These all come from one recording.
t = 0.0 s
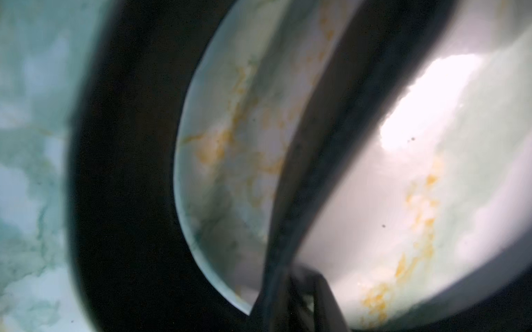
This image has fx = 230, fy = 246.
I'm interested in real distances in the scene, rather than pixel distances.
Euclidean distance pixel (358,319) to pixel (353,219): 2.1 inches
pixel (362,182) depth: 2.8 inches
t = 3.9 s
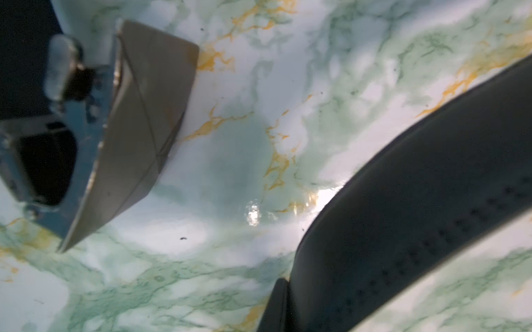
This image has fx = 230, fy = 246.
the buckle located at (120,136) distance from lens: 2.8 inches
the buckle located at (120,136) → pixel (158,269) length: 3.5 inches
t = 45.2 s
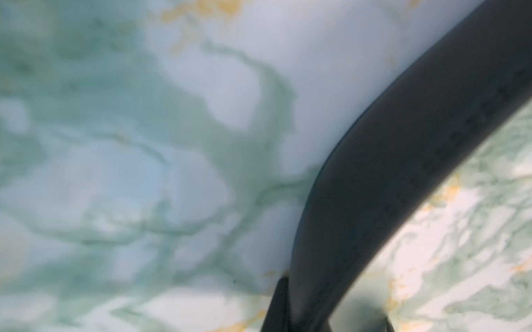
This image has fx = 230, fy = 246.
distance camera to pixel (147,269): 3.5 inches
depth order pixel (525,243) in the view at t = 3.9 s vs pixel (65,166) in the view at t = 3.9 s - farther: pixel (525,243) in the view at t = 3.9 s
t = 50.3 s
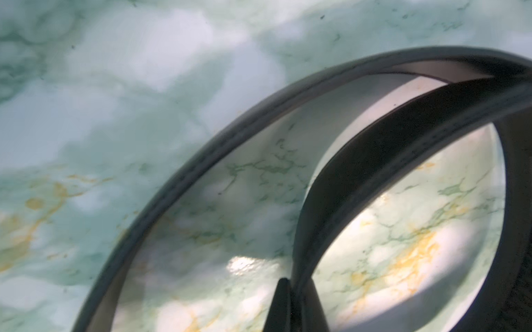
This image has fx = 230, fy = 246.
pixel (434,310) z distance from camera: 5.1 inches
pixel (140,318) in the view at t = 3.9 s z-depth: 5.8 inches
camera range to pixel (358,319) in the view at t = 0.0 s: 3.9 inches
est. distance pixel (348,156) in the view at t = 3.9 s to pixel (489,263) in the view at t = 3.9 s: 4.1 inches
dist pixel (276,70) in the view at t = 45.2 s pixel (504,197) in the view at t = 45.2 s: 4.3 inches
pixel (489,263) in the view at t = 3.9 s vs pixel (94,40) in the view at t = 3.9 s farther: pixel (489,263) in the view at t = 3.9 s
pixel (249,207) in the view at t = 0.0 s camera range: 3.2 inches
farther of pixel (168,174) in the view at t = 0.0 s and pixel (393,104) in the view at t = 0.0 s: pixel (168,174) in the view at t = 0.0 s
